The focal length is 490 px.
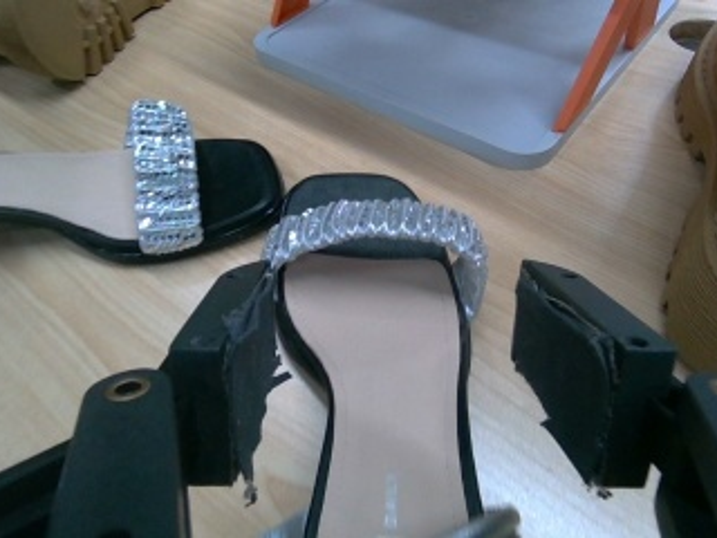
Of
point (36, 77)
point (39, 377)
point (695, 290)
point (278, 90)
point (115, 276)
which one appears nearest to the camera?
point (695, 290)

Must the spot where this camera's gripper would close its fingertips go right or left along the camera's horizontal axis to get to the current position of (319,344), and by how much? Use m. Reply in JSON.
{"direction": "left", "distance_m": 0.024}

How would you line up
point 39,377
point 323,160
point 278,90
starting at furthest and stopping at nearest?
point 278,90
point 323,160
point 39,377

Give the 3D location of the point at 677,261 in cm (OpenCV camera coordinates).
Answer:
(14.5, -0.4, 22.1)

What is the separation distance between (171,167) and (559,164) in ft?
0.704

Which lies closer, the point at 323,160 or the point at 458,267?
the point at 458,267

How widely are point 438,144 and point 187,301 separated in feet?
0.570

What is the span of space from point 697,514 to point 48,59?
0.422 m

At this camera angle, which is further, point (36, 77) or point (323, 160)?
point (36, 77)

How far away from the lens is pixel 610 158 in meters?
0.283

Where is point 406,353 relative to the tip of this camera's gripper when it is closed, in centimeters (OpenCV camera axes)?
(1.2, 2.7, 8.3)

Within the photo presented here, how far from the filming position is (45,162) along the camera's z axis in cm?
27.3

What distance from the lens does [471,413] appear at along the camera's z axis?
20.0 cm

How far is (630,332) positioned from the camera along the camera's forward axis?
2.89 inches

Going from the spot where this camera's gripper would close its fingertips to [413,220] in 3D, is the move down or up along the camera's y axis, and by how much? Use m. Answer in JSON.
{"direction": "up", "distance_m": 0.026}

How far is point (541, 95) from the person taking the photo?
1.014ft

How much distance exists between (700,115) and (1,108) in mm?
466

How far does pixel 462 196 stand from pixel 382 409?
0.144 meters

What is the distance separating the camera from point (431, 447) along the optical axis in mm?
159

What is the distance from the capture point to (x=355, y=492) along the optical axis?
0.481ft

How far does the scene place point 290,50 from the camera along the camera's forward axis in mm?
362

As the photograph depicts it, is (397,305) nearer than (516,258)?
Yes

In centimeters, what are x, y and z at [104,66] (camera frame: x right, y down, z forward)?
(-20.3, -16.2, 38.4)

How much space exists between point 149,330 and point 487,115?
0.229 m

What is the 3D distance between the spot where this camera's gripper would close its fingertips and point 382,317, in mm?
98

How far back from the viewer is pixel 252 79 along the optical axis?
0.357m

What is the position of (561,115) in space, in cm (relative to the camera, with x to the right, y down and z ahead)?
(11.7, -8.8, 28.1)
